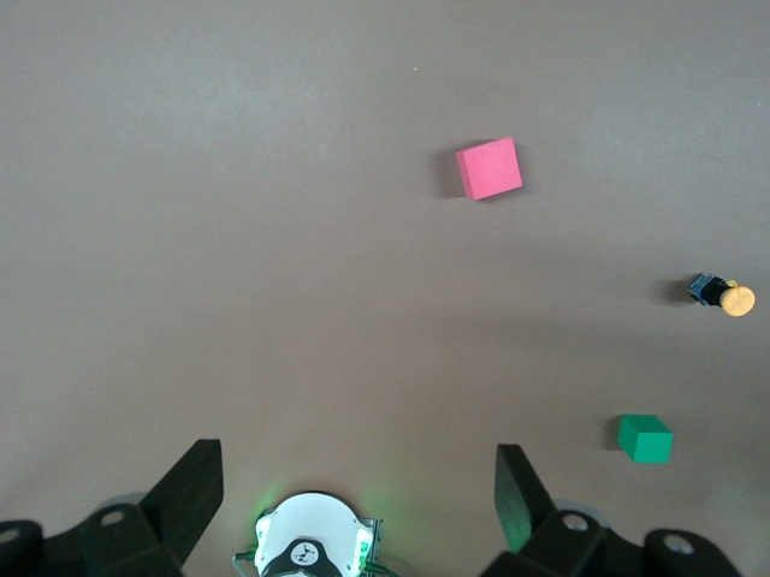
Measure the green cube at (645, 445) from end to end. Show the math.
Actual size: about 6.7 cm
Endpoints: (645, 415), (645, 462)
Apparent size = 462 - 415 = 47 px
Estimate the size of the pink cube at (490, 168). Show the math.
Actual size: about 6.6 cm
Endpoints: (462, 177), (516, 161)
Apparent size = sqrt((516 - 462)^2 + (177 - 161)^2) = 56 px
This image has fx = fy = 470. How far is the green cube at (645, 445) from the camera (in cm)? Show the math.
Depth = focal length * actual size / apparent size = 470 * 6.7 / 47 = 67.0 cm
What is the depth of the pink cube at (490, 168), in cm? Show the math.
Depth = focal length * actual size / apparent size = 470 * 6.6 / 56 = 55.4 cm
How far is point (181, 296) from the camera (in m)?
0.66
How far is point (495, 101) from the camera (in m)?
0.58
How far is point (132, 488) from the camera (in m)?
0.74
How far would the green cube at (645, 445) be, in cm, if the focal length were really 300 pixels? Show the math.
Depth = focal length * actual size / apparent size = 300 * 6.7 / 47 = 42.8 cm
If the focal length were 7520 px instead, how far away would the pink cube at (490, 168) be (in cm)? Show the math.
Depth = focal length * actual size / apparent size = 7520 * 6.6 / 56 = 886.3 cm
